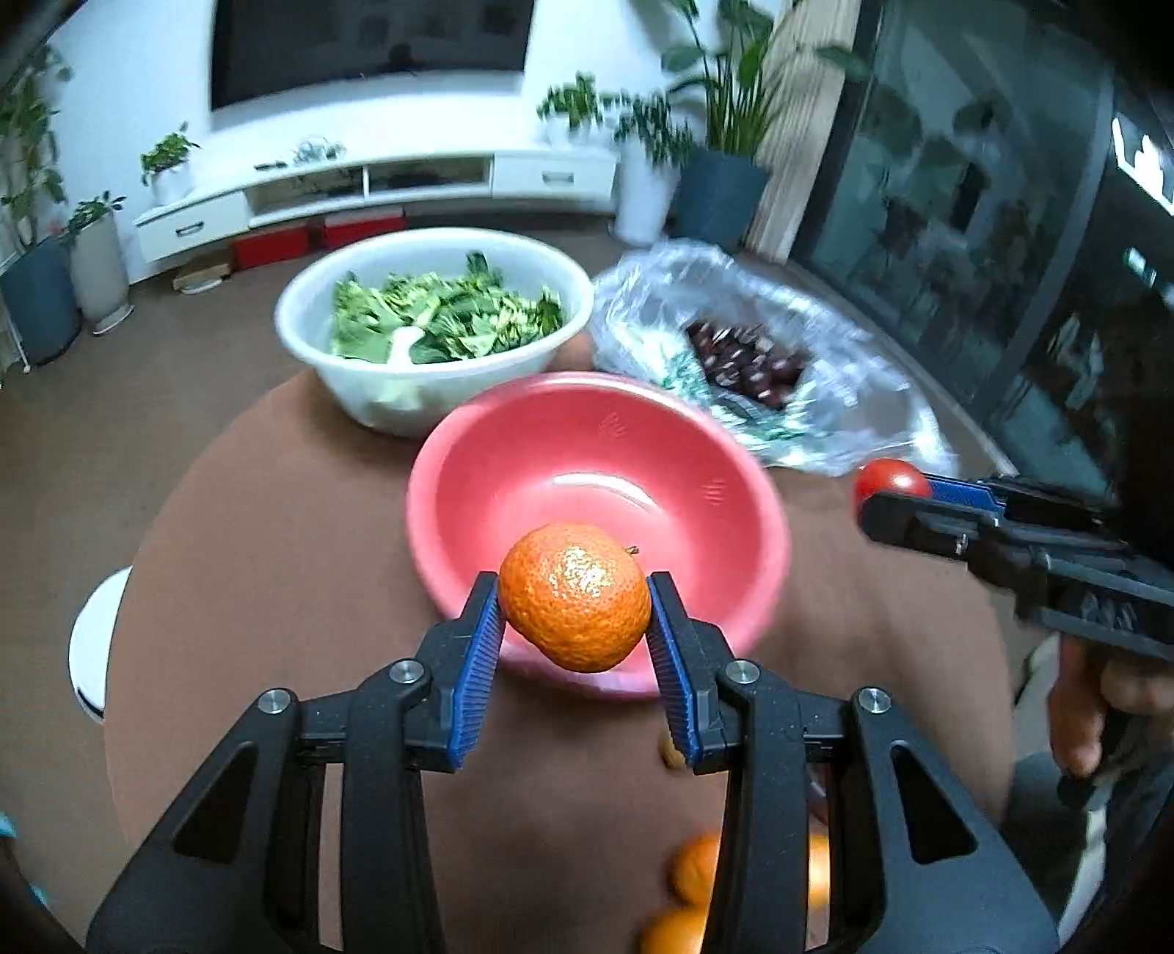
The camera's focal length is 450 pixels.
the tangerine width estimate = 1.5 inches
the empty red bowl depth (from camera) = 10.9 inches
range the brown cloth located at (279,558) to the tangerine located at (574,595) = 8.8 inches
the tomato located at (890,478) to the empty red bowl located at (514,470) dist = 8.1 inches
